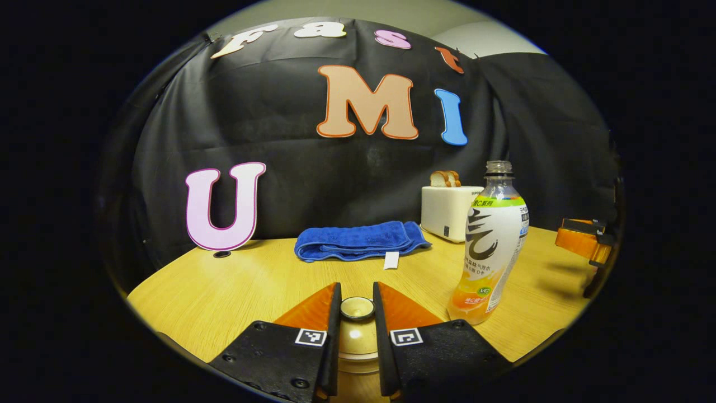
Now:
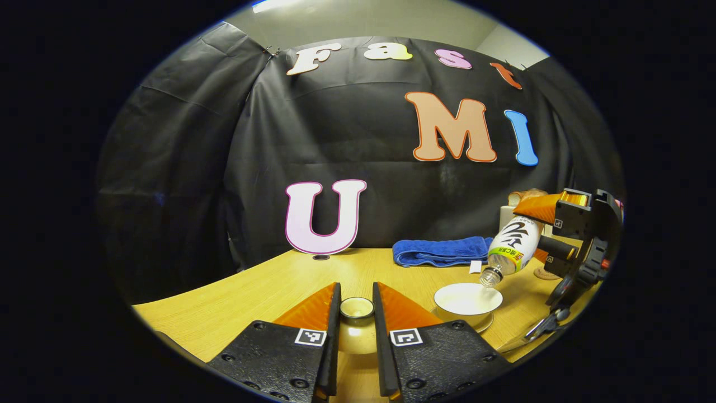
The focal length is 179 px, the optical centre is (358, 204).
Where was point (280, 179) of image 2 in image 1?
[179, 169]
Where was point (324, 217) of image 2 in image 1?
[224, 207]
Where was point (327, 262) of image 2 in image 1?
[230, 259]
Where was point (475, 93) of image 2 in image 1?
[405, 70]
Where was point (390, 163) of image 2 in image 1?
[292, 142]
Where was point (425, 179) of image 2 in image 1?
[333, 158]
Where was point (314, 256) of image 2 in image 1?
[216, 253]
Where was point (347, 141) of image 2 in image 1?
[247, 120]
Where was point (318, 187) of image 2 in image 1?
[215, 173]
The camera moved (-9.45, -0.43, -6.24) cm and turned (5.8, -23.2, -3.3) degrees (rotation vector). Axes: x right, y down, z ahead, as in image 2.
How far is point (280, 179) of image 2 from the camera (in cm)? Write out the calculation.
Same point in image 1: (179, 169)
Lens distortion: too large to triangulate
Depth ~ 67.0 cm
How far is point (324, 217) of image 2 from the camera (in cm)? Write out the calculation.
Same point in image 1: (224, 207)
Lens distortion: too large to triangulate
Depth ~ 67.8 cm
